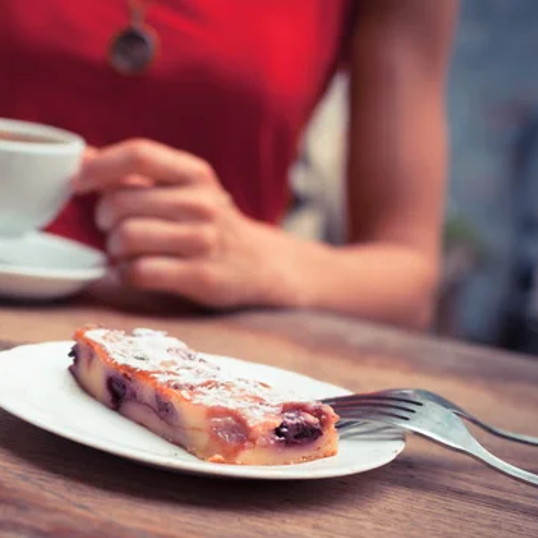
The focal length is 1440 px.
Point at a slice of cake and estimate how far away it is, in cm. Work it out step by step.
Position in the image: (198, 398)
Edges: (70, 353), (335, 453)
Size in pixels = √((335 − 70)² + (453 − 353)²) = 283 px
True size ≈ 11.4 cm
Distance from the camera = focal length × true size ÷ size in pixels = 1440 × 11.4 ÷ 283 = 58.0 cm
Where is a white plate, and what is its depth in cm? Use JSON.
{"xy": [116, 435], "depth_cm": 57.0}
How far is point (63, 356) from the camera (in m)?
0.66
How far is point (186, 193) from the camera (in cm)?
87.0
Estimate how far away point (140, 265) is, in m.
0.85
